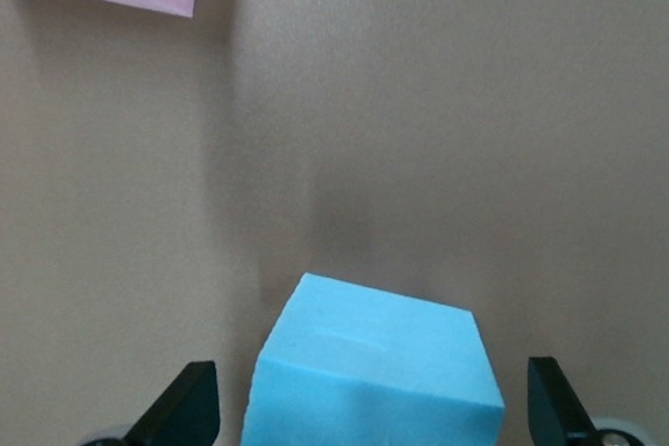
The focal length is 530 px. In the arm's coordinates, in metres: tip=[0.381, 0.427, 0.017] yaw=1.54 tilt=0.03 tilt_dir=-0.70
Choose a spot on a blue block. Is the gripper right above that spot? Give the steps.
Blue block: pixel (375, 404)
Where the gripper would land: (373, 367)
Error right in the image ≈ 0.005 m
Error up in the image ≈ 0.012 m, after correcting for the viewing angle (in raw pixels, the point is below the landing spot)
Image right, in the arm's axes = (cos(yaw), sin(yaw)) = (cos(1.54), sin(1.54)) = (0.031, 1.000)
Image up, in the arm's axes = (-sin(yaw), cos(yaw)) = (-1.000, 0.031)
Move = error right * image right + error up * image up = 0.005 * (0.031, 1.000) + 0.012 * (-1.000, 0.031) = (-0.012, 0.005) m
Goal = tip + move = (0.381, 0.427) + (-0.012, 0.005) = (0.369, 0.432) m
Length of the move = sqrt((-0.012)^2 + 0.005^2) = 0.013 m
Lined up (within 0.02 m)? 0.013 < 0.02, so yes
